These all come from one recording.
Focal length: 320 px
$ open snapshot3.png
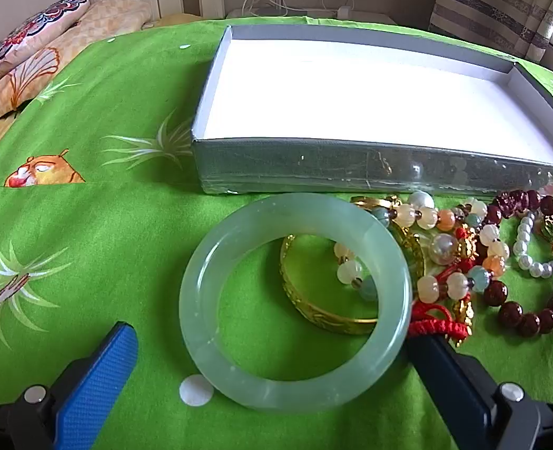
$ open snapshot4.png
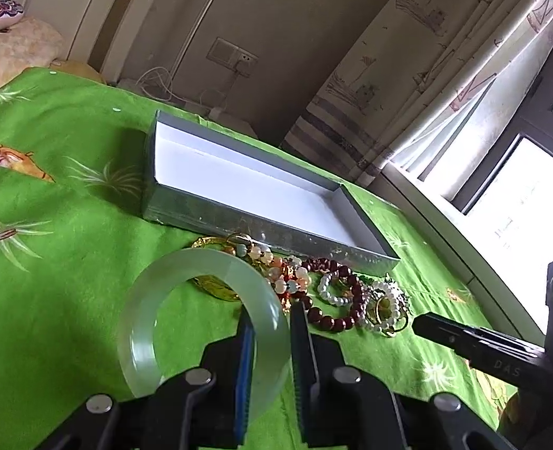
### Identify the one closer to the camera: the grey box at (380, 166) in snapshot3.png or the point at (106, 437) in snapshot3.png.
The point at (106, 437) in snapshot3.png

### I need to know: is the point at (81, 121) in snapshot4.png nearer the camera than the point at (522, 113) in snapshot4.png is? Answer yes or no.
Yes

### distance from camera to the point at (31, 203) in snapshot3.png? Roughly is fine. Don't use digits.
Fifteen centimetres

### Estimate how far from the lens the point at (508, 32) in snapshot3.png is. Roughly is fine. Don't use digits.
Fifty-two centimetres

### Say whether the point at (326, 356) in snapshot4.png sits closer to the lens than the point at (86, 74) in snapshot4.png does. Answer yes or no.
Yes

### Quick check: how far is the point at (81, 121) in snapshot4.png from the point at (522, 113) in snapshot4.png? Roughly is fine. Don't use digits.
One hundred twenty-five centimetres

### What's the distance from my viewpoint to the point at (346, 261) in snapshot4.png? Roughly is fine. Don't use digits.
Thirty-three centimetres

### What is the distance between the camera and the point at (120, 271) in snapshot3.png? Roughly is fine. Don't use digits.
Thirteen centimetres

